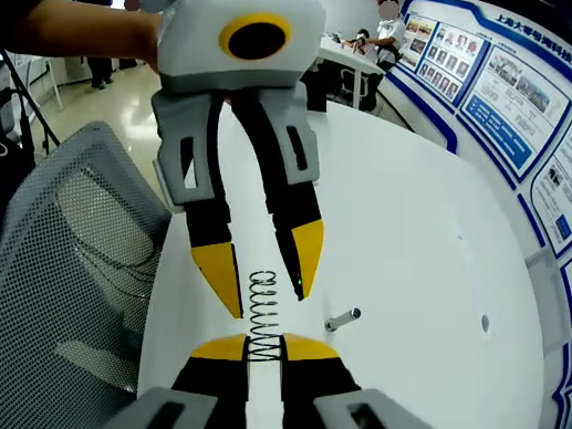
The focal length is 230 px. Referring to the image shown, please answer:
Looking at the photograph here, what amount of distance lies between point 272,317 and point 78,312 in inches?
8.68

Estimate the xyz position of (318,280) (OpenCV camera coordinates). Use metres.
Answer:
(0.042, 0.084, 0.290)

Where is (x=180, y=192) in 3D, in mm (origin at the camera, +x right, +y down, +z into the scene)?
(-51, -11, 106)

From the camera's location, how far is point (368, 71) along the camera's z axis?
1.739 meters

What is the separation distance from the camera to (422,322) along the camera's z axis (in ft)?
0.943

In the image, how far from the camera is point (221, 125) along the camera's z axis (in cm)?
45.2

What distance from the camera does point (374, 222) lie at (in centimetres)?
38.6

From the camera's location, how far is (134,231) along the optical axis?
244 millimetres

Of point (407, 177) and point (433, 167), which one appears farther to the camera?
point (433, 167)

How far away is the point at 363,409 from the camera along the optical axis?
44 millimetres

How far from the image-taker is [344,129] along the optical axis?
1.901 ft

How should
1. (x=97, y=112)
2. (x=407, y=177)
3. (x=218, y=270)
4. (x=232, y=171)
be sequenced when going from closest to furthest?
(x=218, y=270) → (x=232, y=171) → (x=407, y=177) → (x=97, y=112)

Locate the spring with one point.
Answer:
(262,313)

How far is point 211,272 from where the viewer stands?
0.383ft

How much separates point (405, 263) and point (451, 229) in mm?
231

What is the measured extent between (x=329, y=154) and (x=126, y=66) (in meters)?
3.892

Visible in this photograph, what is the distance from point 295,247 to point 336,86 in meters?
2.571

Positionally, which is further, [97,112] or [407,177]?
[97,112]
